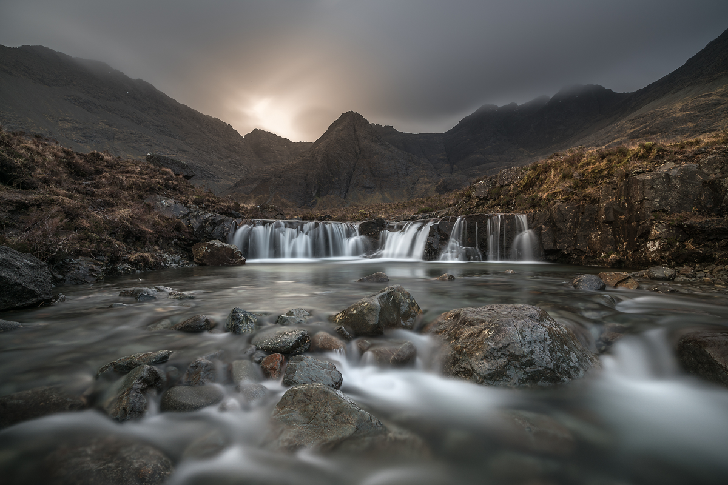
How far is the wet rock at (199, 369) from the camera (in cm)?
272.1
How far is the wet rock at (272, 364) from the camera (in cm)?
286.1
